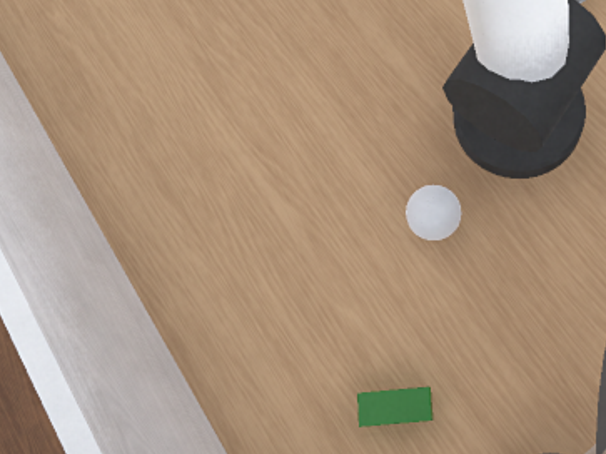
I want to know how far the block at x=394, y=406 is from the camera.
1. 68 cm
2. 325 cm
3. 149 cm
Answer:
1
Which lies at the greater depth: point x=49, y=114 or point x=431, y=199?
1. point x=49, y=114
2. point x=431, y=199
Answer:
1
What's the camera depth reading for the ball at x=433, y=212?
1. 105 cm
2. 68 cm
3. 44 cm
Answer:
2
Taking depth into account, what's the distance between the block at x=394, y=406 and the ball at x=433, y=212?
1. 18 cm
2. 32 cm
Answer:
1
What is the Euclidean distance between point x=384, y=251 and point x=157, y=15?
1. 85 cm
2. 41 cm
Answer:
2
